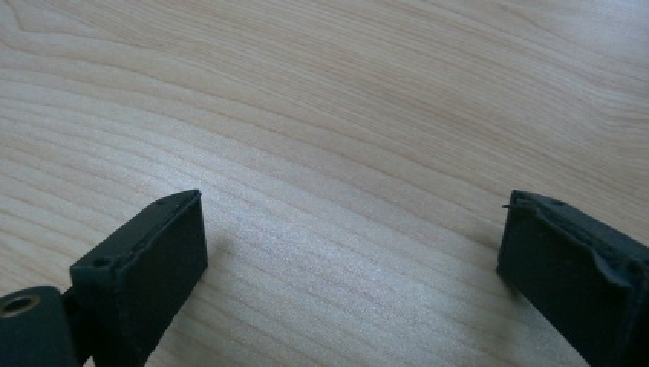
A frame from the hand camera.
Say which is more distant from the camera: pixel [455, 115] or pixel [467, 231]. Pixel [455, 115] is further away.
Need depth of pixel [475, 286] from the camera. It's roughly 3.8 in from the lens.
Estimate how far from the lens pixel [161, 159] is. It's roughly 4.5 in from the lens.
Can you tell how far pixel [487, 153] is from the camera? 4.6 in, roughly.
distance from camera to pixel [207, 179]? About 4.4 in from the camera.
